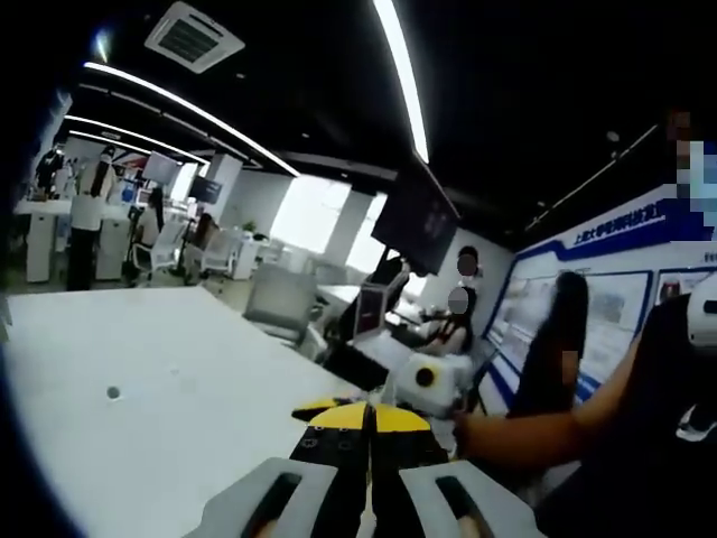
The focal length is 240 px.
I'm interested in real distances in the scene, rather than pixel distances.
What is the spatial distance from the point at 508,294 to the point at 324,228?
3747 mm

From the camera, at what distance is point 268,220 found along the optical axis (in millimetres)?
4942

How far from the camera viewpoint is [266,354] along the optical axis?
2.508ft

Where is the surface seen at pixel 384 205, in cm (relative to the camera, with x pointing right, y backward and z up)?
(4.5, -71.2, 26.3)

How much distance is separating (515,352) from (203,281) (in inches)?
159.23

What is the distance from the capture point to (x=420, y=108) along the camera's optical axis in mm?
1430

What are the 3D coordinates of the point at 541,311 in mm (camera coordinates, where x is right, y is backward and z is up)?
(1823, -2041, -227)

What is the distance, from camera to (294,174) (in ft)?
15.450

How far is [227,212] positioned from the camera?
5.102 meters

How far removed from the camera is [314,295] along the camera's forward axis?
5.366 ft

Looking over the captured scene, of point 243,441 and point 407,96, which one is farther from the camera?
point 407,96

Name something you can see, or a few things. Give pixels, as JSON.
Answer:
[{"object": "poster wall", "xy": [604, 291]}]

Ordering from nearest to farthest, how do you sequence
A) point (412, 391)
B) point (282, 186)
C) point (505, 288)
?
point (412, 391)
point (505, 288)
point (282, 186)

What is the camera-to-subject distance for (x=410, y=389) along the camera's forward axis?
0.837ft

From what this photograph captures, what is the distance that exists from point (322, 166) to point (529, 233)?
157.23 inches

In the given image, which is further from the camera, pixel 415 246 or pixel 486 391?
pixel 486 391

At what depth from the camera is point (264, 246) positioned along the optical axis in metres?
3.908

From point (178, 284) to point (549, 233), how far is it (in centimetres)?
494.7
